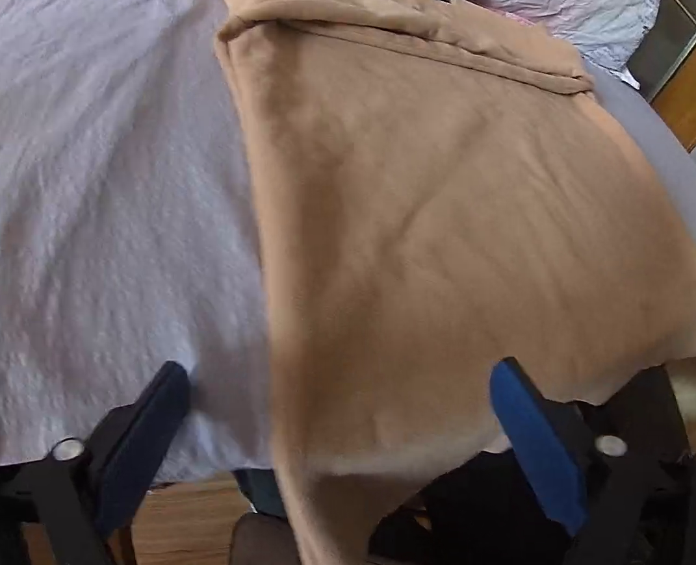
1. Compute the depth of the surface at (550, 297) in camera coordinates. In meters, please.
0.181m, roughly.
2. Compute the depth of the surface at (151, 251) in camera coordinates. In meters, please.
0.135m, roughly.
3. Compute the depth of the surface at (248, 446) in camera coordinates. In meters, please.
0.115m, roughly.
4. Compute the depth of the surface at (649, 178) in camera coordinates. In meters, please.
0.305m, roughly.
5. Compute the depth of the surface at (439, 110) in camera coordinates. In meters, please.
0.238m, roughly.
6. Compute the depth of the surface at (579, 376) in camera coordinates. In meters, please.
0.163m, roughly.
